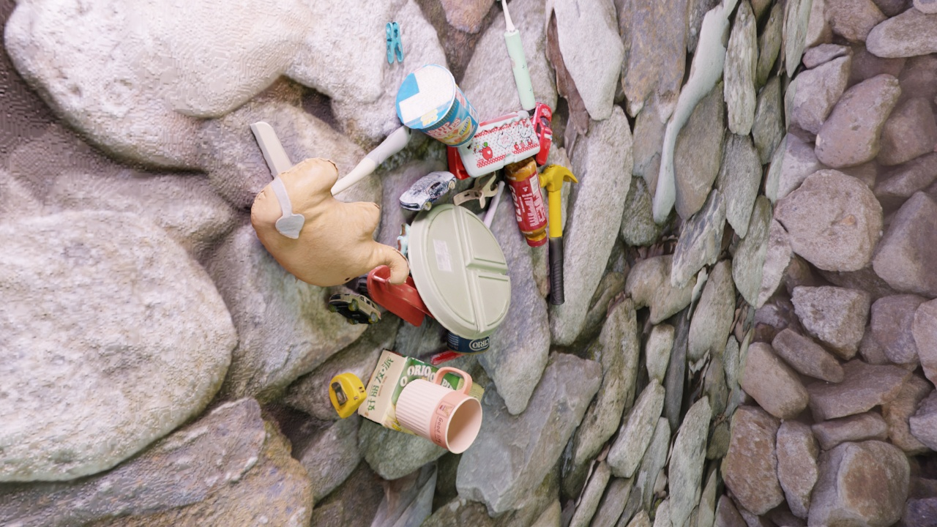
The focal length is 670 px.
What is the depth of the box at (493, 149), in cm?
113.1
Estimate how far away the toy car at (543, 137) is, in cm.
124.2
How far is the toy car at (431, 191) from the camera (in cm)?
103.2
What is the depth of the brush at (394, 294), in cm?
101.4
